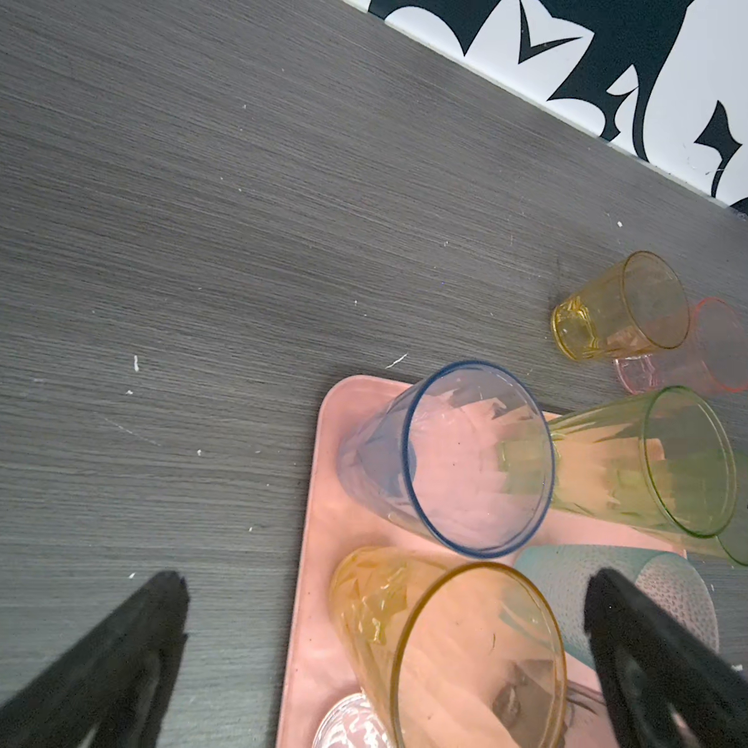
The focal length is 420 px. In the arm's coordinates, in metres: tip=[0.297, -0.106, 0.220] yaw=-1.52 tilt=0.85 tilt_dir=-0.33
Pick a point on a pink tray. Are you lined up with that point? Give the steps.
Pink tray: pixel (340, 525)
Going straight down, the gripper lands at: (256, 534)
Gap right in the picture: about 0.057 m
Gap up in the picture: about 0.004 m
Picture right, in the arm's axes = (cos(yaw), sin(yaw)) = (cos(-1.52), sin(-1.52)) = (0.051, -0.999)
Picture up, in the arm's axes = (-sin(yaw), cos(yaw)) = (0.999, 0.051)
Move = gap right * picture right + gap up * picture up = 0.057 * (0.051, -0.999) + 0.004 * (0.999, 0.051) = (0.007, -0.057) m
New position = tip + move = (0.297, -0.106) + (0.007, -0.057) = (0.304, -0.163) m
Length of the move = sqrt(0.007^2 + (-0.057)^2) = 0.057 m
Lined up (within 0.02 m)? 0.057 >= 0.02, so no
